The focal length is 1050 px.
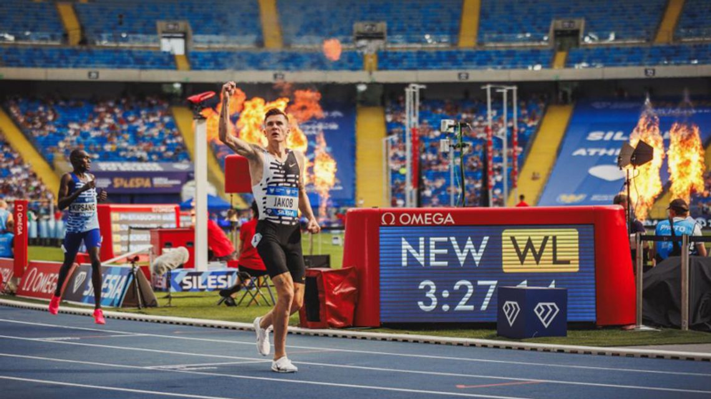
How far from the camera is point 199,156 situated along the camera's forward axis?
67.8 ft

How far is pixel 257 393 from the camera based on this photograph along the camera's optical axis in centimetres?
766

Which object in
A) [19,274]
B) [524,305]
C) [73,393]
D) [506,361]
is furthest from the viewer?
[19,274]

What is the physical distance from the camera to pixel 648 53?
58.0 meters

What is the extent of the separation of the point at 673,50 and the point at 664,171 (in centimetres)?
836

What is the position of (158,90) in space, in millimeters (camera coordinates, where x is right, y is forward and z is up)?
(-11366, 60812, 6287)

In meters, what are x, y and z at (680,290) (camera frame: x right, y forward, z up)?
(3.90, 12.65, -1.10)

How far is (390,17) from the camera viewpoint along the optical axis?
6200cm

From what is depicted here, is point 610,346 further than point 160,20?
No

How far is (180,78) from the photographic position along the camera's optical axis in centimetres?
5844

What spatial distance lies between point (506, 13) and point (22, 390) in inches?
2207

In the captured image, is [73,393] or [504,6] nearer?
[73,393]

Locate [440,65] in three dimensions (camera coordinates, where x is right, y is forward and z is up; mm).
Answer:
(4751, 59188, 7521)

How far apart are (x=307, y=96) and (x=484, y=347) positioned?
4892cm

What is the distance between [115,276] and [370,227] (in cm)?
610

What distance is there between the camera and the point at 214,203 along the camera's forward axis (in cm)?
4672

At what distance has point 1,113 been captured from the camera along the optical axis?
57.6m

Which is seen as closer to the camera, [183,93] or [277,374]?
[277,374]

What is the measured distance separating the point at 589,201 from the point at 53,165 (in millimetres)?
27414

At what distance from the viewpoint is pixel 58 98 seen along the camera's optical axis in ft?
195

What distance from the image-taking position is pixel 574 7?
60.9 metres

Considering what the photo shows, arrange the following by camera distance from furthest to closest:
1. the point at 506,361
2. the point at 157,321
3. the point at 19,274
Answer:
the point at 19,274 > the point at 157,321 > the point at 506,361

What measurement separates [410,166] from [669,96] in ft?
56.1
